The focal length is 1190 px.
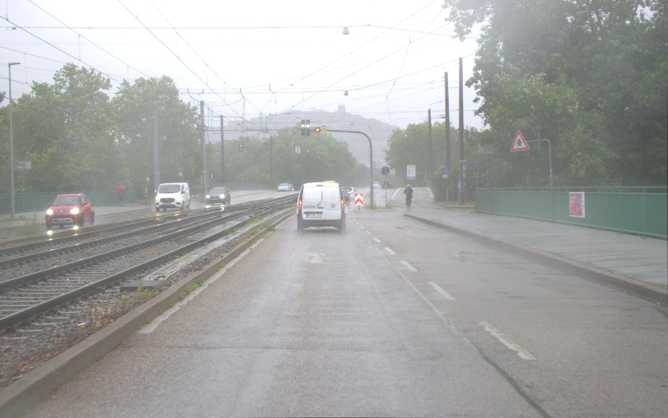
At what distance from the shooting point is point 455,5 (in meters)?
72.1

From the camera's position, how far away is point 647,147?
6173 centimetres

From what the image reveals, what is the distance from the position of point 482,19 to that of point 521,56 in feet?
10.2

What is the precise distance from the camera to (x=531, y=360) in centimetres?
1078

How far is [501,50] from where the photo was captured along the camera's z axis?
2815 inches

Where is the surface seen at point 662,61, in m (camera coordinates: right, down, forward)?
(17.55, -7.52, 63.28)

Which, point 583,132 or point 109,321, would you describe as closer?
point 109,321

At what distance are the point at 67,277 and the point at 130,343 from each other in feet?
32.8

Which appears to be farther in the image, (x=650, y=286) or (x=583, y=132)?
(x=583, y=132)

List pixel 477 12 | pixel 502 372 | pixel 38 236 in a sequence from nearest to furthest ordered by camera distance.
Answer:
pixel 502 372, pixel 38 236, pixel 477 12

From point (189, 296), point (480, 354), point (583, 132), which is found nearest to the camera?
point (480, 354)

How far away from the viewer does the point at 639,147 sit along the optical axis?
64.0 metres

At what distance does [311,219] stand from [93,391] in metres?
33.3

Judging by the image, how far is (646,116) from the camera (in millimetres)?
62795

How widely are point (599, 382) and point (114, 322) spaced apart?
547 centimetres

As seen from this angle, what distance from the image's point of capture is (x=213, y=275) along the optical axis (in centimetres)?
1988

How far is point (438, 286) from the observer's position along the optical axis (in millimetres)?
18749

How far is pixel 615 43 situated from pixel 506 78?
31.1ft

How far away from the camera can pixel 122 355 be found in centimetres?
1099

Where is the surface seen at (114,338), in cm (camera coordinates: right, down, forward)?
(-202, 123, 1110)

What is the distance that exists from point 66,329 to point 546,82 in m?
44.4

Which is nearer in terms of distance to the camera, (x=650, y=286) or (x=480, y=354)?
(x=480, y=354)

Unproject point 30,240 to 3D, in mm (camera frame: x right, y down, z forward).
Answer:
(-9188, 1080, 36326)
